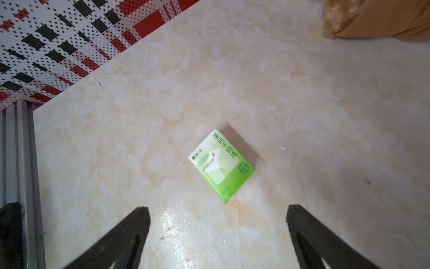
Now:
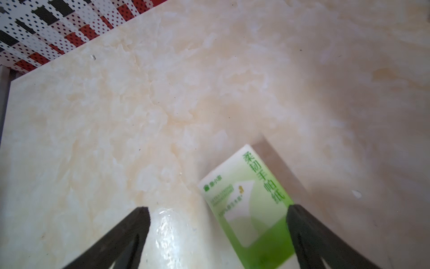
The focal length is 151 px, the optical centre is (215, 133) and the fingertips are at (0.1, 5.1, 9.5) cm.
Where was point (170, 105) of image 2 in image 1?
[164, 112]
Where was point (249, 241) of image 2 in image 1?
[220, 181]
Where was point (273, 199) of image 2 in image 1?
[231, 156]
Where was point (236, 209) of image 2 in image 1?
[211, 166]
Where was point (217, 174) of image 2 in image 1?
[199, 149]
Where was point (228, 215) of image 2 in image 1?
[207, 169]
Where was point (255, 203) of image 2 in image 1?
[222, 160]
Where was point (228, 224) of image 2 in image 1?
[208, 174]
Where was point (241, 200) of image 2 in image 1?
[214, 160]
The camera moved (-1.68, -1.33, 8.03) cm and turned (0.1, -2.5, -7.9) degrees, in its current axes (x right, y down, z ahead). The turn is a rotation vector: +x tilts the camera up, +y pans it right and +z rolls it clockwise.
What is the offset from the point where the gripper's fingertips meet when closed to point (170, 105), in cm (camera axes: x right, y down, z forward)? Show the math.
Match in image 1: (164, 112)
Lens distortion: small
Without the rotation = (164, 112) rotated by (-0.1, 2.5, 7.9) degrees = (175, 106)
Parallax in x = 175 - 170 = 5 px, too small to triangulate
Depth by eye ≈ 18.2 cm
Right of the camera ≈ -5.4 cm
Down from the camera ≈ -3.1 cm
From the fingertips = (right, down, depth) - fingertips = (-5.4, -3.1, 18.2) - (0.1, 5.1, 9.5) = (-5.5, -8.2, 8.7) cm
Between the fingers? no
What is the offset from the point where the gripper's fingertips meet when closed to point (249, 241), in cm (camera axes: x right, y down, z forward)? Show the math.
Match in image 1: (220, 181)
Lens distortion: small
Without the rotation = (220, 181) rotated by (-0.1, 2.5, 7.9) degrees = (220, 182)
Parallax in y = 182 - 241 = -59 px
Pixels from centre = 182 - 133 = 49 px
Depth = (focal length * move down - pixels from centre * move ahead) / parallax = (151 * (-1.33) - 49 * 8.03) / (-59) = (-200.83 - 393.47) / (-59) = -594.3 / (-59) = 10.1 cm
Right of the camera ≈ 2.3 cm
Down from the camera ≈ 6.8 cm
From the fingertips = (right, down, depth) - fingertips = (2.3, 6.8, 10.1) - (0.1, 5.1, 9.5) = (2.2, 1.7, 0.6) cm
Between the fingers? maybe
